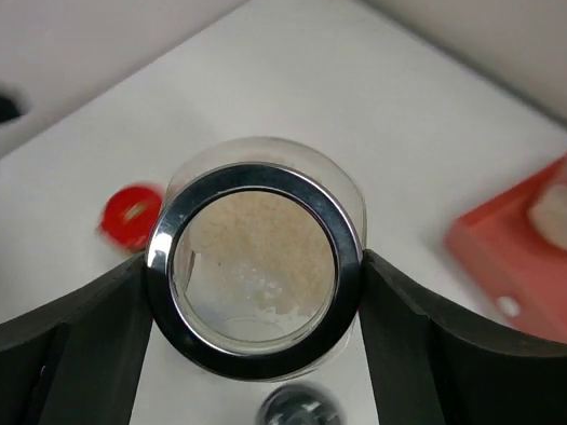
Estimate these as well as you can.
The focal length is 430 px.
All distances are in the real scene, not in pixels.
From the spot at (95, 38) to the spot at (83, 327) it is 0.62 metres.
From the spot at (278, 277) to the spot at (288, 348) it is 0.02 metres.
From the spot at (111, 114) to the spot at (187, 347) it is 0.57 metres.
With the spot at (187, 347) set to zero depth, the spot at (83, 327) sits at -0.04 metres.
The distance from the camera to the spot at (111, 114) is 0.62 metres.
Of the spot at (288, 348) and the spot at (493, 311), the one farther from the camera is the spot at (493, 311).
